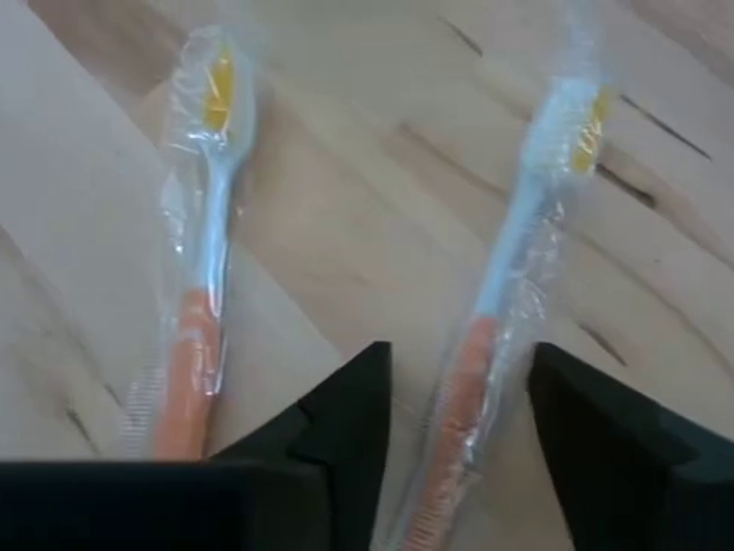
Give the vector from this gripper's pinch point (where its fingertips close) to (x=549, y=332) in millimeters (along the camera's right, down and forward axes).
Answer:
(21, -6, 2)

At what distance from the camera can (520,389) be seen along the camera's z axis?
107 millimetres

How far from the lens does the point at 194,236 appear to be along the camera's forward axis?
13.4cm

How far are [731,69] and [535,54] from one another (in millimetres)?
52

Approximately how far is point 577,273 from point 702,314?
0.095 ft

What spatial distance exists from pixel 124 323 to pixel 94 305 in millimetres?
11

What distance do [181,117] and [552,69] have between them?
4.13 inches

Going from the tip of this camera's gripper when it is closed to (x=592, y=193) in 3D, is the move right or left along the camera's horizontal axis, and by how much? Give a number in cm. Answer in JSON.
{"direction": "right", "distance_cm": 3.6}

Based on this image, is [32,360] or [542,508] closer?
[542,508]

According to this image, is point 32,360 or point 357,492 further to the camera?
point 32,360

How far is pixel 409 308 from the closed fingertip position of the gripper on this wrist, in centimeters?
1.8

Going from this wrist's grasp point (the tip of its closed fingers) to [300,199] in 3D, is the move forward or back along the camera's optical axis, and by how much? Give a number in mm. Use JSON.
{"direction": "forward", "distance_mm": 25}

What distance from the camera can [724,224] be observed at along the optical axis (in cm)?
11.1

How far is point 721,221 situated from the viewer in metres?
0.11

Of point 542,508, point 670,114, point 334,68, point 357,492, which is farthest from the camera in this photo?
point 334,68

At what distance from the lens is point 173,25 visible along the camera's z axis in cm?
16.1

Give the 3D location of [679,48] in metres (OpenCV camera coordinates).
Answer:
(0.087, -0.063, 0.129)

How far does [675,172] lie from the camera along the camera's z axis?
0.386 feet

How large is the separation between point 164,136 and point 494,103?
0.09m

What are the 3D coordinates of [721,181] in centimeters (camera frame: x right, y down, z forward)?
(8.8, -2.3, 11.5)

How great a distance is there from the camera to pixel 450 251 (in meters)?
0.12

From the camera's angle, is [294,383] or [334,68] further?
[334,68]

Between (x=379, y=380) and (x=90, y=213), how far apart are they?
0.10 metres

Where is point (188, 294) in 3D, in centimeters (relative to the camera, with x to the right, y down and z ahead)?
(-4.4, 0.5, 12.8)

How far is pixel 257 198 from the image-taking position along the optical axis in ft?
0.44

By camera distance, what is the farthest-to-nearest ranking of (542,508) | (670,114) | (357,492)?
(670,114)
(542,508)
(357,492)

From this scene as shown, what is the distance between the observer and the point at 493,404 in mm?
107
